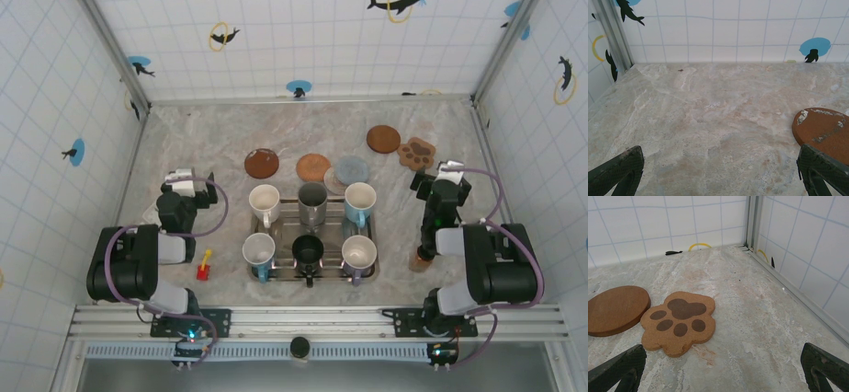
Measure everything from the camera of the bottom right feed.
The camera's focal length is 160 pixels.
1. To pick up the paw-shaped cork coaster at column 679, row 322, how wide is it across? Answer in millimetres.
111 mm
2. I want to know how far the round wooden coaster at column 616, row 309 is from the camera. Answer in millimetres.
257 mm
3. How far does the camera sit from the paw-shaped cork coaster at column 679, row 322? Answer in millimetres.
242 mm
